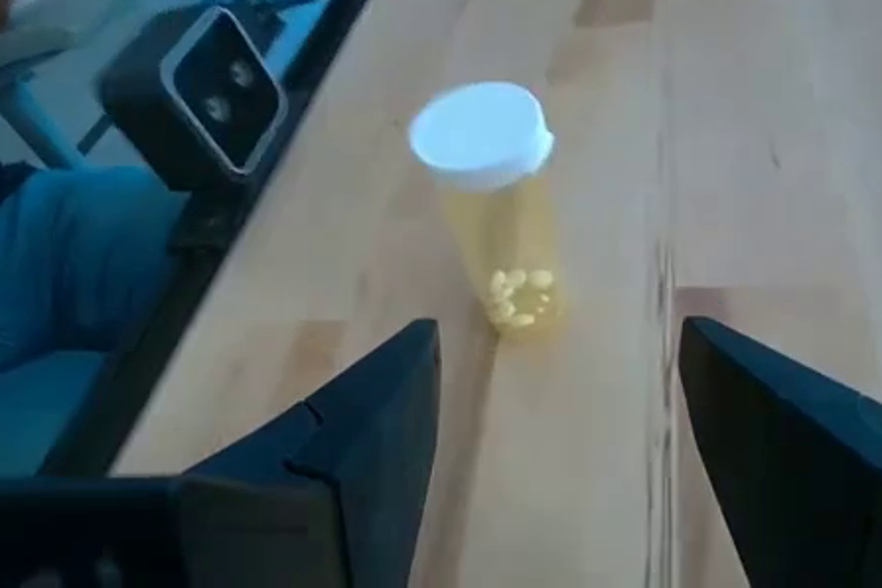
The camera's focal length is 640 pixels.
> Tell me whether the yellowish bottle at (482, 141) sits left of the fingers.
Yes.
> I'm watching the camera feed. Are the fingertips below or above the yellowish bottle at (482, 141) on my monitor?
Below.
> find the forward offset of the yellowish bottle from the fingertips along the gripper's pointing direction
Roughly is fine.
2 centimeters.
